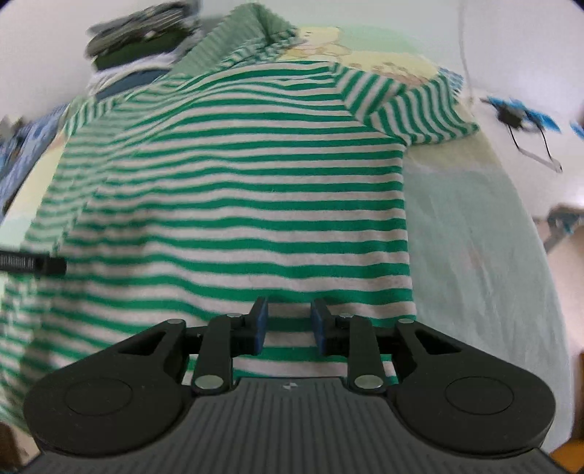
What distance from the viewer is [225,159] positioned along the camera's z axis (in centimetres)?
24.2

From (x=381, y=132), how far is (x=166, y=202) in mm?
208

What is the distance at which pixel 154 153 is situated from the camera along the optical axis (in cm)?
26.0

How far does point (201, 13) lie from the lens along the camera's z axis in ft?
1.54

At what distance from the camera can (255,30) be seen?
0.37m

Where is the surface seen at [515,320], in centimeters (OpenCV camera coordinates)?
(16.5, 6.0, 14.3)

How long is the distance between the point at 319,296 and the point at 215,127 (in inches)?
7.81

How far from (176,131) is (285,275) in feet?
0.67

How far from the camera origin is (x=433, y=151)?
235 mm

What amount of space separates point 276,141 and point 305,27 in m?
0.46

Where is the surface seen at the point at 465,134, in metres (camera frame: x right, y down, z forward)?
(0.193, -0.114, 0.240)

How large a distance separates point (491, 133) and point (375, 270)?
0.52m

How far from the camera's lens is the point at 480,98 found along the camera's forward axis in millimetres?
514

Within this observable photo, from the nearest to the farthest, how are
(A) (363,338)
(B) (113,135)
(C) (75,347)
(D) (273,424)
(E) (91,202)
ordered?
(D) (273,424) → (A) (363,338) → (C) (75,347) → (E) (91,202) → (B) (113,135)

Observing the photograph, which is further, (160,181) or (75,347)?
(160,181)

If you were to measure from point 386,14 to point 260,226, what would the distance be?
631 mm

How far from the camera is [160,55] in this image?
0.38 m

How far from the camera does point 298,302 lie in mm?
170

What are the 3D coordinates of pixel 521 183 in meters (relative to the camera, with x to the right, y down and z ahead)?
(0.424, -0.101, 0.362)

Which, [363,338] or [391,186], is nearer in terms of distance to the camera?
[363,338]

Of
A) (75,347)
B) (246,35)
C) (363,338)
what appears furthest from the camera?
(246,35)

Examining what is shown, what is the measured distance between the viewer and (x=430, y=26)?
45.7 cm
